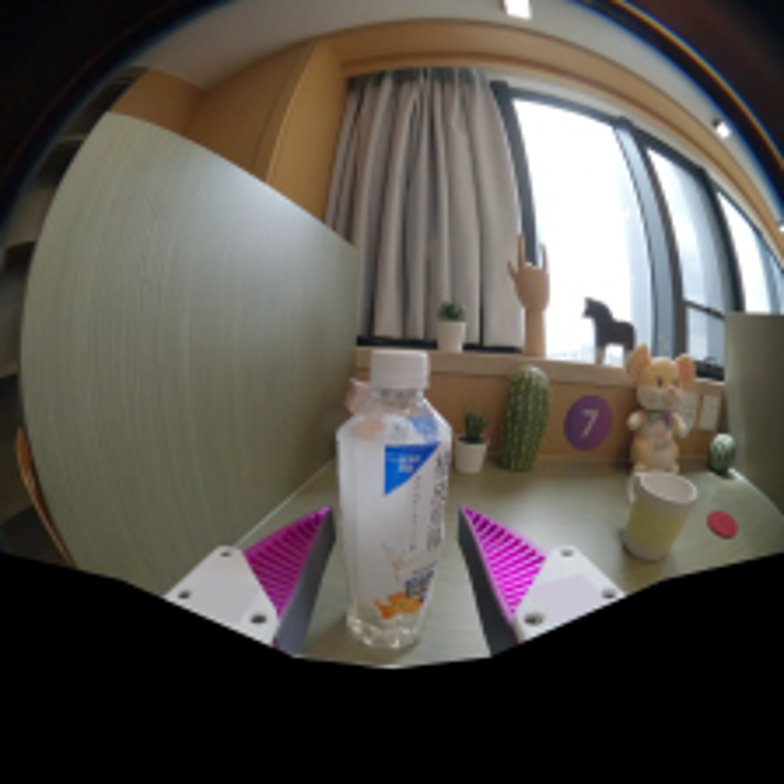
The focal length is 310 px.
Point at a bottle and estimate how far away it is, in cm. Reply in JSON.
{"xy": [397, 449], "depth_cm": 14.1}
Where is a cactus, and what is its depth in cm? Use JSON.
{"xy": [526, 411], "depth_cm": 48.0}
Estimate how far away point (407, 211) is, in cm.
83.0
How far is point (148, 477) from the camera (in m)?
0.171
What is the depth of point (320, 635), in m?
0.180
